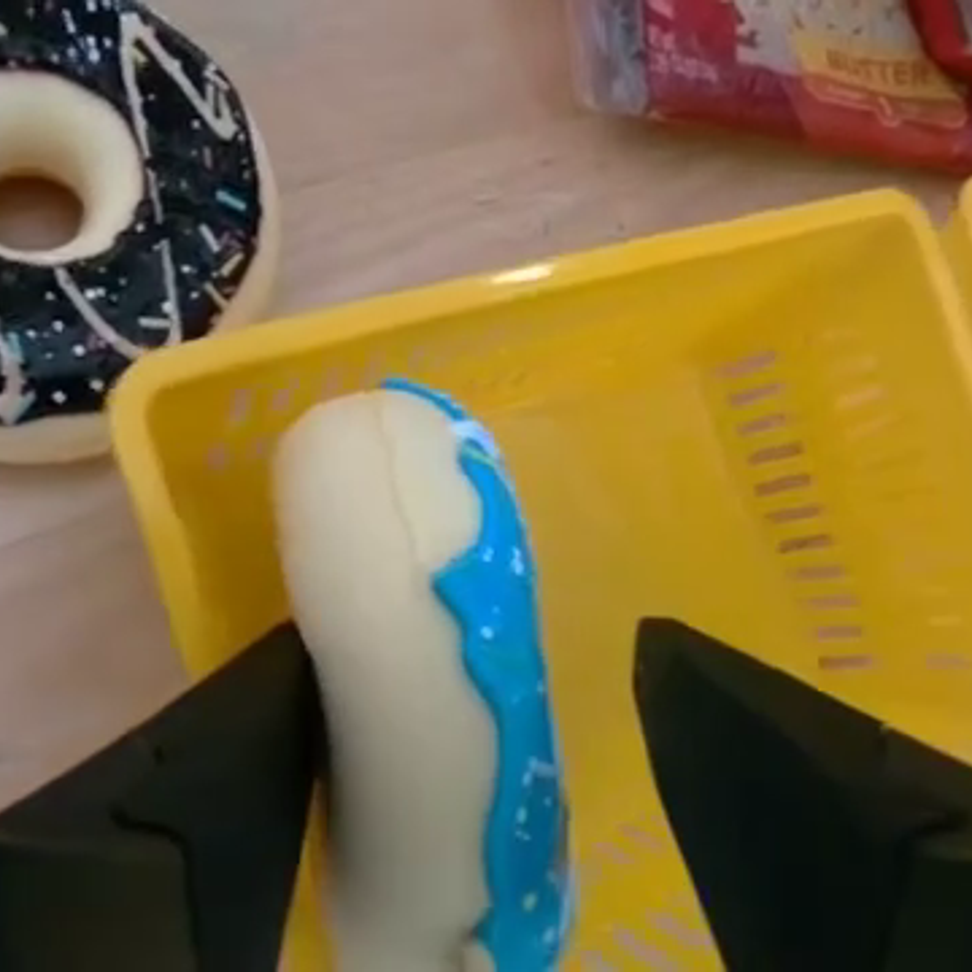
Looking down the gripper's axis, the fingertips are behind the yellow two-part basket at pixel (819, 463) by eight centimetres.
Compared with the fingertips, the yellow two-part basket at pixel (819, 463) sits off to the side by eight centimetres right.
